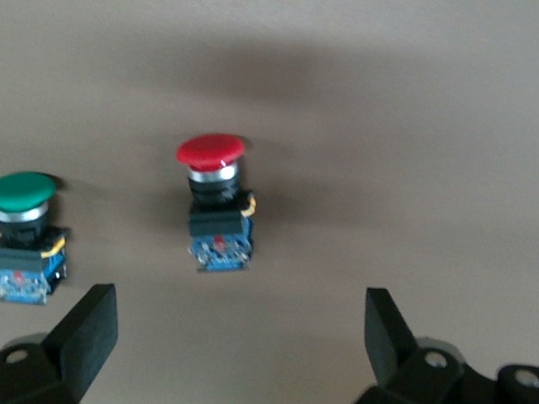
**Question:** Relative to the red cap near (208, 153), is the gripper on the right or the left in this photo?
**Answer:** right

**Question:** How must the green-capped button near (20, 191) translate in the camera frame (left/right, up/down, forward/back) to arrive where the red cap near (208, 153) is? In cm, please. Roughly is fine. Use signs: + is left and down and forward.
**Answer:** [-11, -2, -1]

